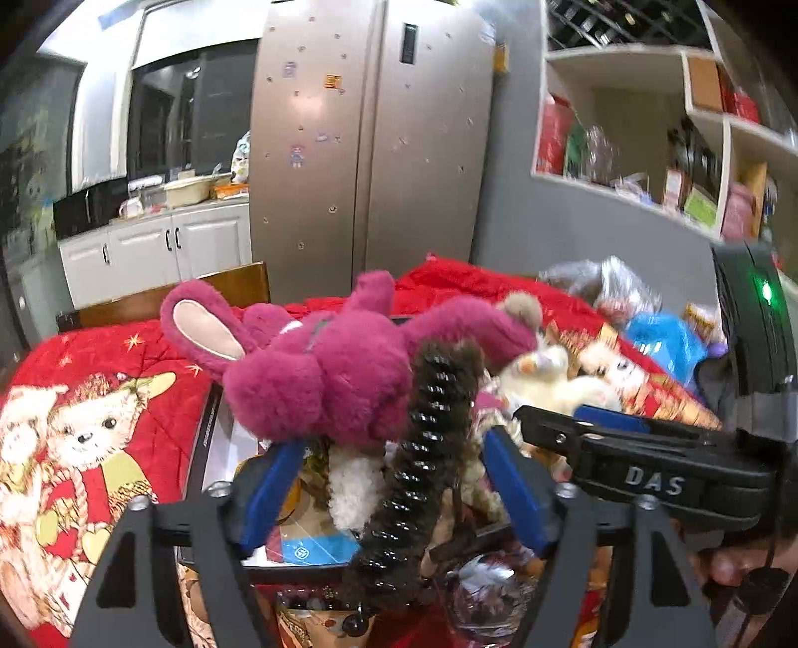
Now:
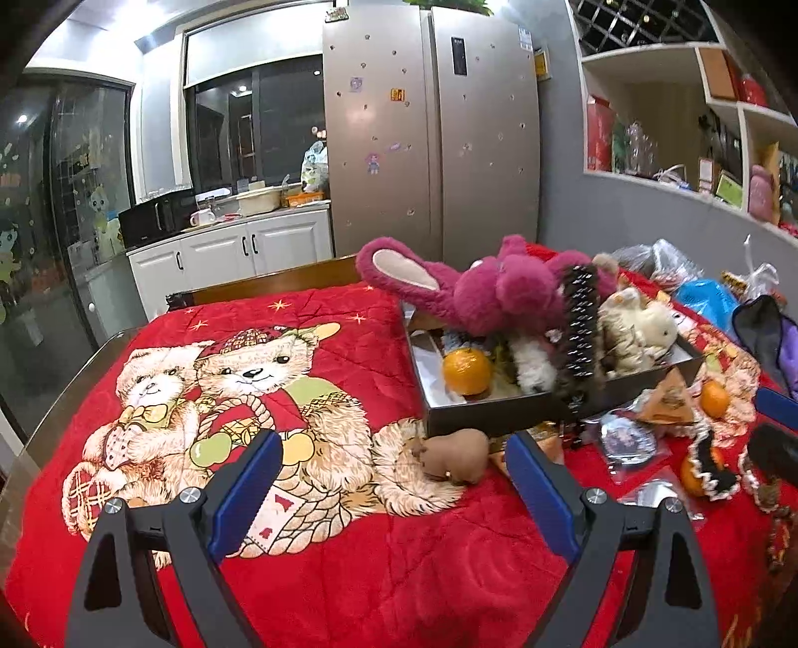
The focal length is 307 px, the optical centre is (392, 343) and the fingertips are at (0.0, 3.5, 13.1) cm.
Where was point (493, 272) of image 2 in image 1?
[292, 354]
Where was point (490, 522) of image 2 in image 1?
out of view
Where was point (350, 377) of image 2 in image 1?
[158, 461]
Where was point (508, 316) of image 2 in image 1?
[310, 427]
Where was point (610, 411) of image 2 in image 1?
[477, 558]
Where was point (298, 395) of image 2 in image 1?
[110, 477]
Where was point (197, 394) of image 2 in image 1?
[44, 456]
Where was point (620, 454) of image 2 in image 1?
[477, 624]
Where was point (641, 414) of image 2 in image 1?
[527, 565]
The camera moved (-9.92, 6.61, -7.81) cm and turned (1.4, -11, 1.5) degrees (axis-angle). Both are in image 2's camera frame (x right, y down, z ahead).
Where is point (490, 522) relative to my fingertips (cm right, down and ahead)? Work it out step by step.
In image 1: out of view, so can't triangulate
Estimated depth ≈ 14.9 cm
Right of the camera ≈ 5.6 cm
Down from the camera ≈ 10.3 cm
From the fingertips = (right, down, depth) − fingertips = (5.6, 10.3, 14.9) − (0.0, 3.5, 13.1) = (5.6, 6.8, 1.8) cm
Between the fingers? no
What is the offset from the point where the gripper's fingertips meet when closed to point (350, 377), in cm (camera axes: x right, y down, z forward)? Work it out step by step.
In image 1: (158, 461)
Lens distortion: too large to triangulate
Estimated depth ≈ 27.1 cm
Right of the camera = (x − centre x) × depth ÷ focal length = (350 − 392) × 27.1 ÷ 307 = -3.7 cm
Down from the camera = (y − centre y) × depth ÷ focal length = (377 − 343) × 27.1 ÷ 307 = 3.0 cm
From the fingertips = (right, down, depth) − fingertips = (-3.7, 3.0, 27.1) − (0.0, 3.5, 13.1) = (-3.7, -0.5, 14.0) cm
Between the fingers? no
